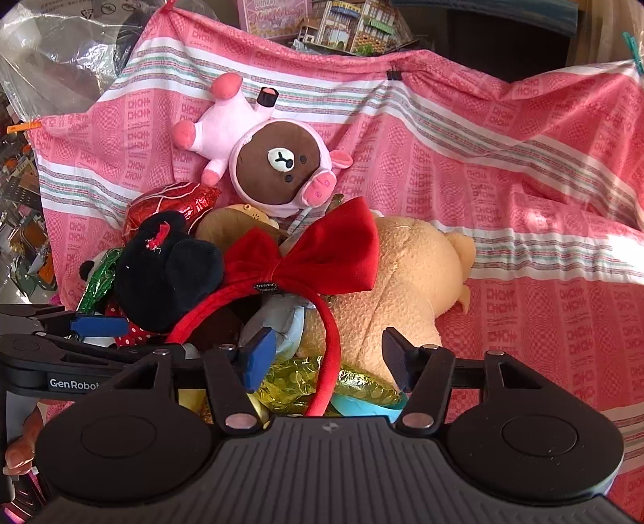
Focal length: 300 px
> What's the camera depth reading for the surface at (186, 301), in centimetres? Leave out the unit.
22.2
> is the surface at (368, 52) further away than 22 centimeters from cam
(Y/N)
Y
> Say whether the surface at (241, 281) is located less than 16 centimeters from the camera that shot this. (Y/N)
N
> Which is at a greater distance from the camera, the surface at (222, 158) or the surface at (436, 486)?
surface at (222, 158)
